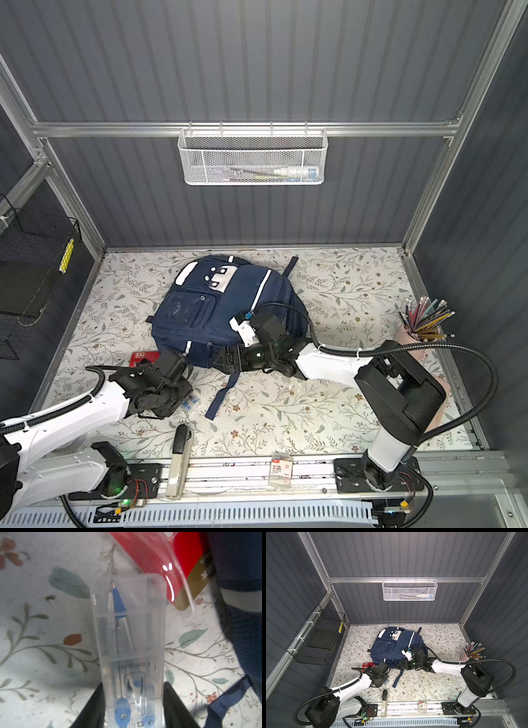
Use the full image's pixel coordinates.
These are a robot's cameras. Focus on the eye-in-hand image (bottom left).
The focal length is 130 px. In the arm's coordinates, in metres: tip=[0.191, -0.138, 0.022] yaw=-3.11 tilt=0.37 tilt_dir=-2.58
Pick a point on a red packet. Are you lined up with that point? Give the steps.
Red packet: pixel (159, 541)
Spot straight below the gripper: (132, 690)
Error right in the image ≈ 0.018 m
Error up in the image ≈ 0.094 m
Image right, in the arm's axes = (cos(yaw), sin(yaw)) = (cos(-3.11), sin(-3.11)) = (-1.000, -0.032)
Image up, in the arm's axes = (-sin(yaw), cos(yaw)) = (0.032, -1.000)
Move = error right * image right + error up * image up = 0.018 * (-1.000, -0.032) + 0.094 * (0.032, -1.000) = (-0.015, -0.095) m
Goal = tip + move = (0.191, -0.138) + (-0.015, -0.095) = (0.176, -0.233) m
Length of the move = sqrt((-0.015)^2 + (-0.095)^2) = 0.096 m
Lined up (within 0.02 m)? 0.096 >= 0.02, so no
